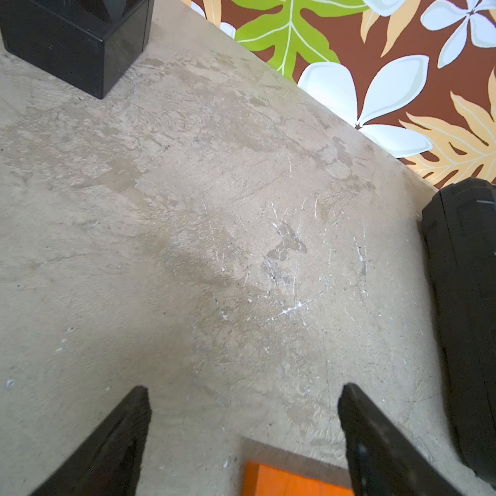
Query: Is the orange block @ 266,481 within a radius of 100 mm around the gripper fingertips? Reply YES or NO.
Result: YES
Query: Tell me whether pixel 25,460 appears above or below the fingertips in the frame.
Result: below
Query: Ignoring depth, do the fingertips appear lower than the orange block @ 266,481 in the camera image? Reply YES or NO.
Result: NO
